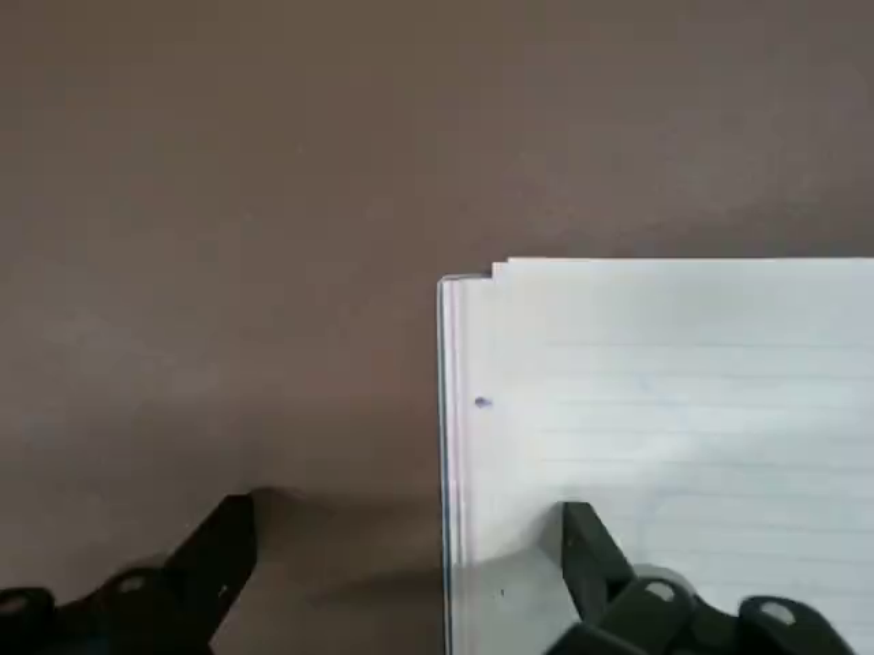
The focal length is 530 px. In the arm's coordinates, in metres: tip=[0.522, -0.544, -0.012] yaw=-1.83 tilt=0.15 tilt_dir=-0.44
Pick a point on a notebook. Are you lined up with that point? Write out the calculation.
Notebook: at (690, 396)
Spot straight below the gripper: (411, 506)
Gap right in the image ≈ 0.076 m
Gap up in the image ≈ 0.035 m
Image right, in the arm's axes = (cos(yaw), sin(yaw)) = (cos(-1.83), sin(-1.83)) = (-0.256, -0.967)
Image up, in the arm's axes = (-sin(yaw), cos(yaw)) = (0.967, -0.256)
Move = gap right * image right + gap up * image up = 0.076 * (-0.256, -0.967) + 0.035 * (0.967, -0.256) = (0.014, -0.082) m
Target = tip + move = (0.522, -0.544) + (0.014, -0.082) = (0.536, -0.626) m
Length of the move = sqrt(0.014^2 + (-0.082)^2) = 0.083 m
Lined up (within 0.02 m)? 0.083 >= 0.02, so no
